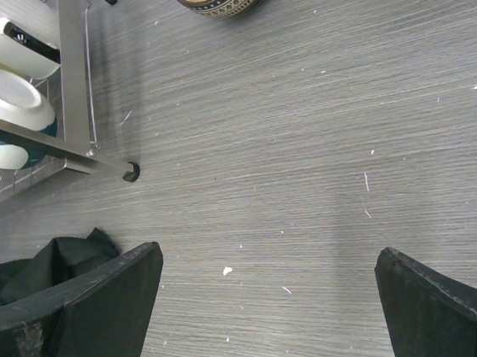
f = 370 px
Suppose the black cloth at x=2, y=283 doesn't move. Would the gripper need to move left to come in line with it?
yes
Would the ribbed white mug at x=8, y=29 be close enough for the gripper if its fingertips can move just 20 cm?
no
What vertical direction in the picture is the black cloth at x=2, y=283 from the ribbed white mug at x=8, y=29, up or down?
down
Is the gripper's fingertip position past the black cloth at x=2, y=283 after moving 5.3 cm forward?
no
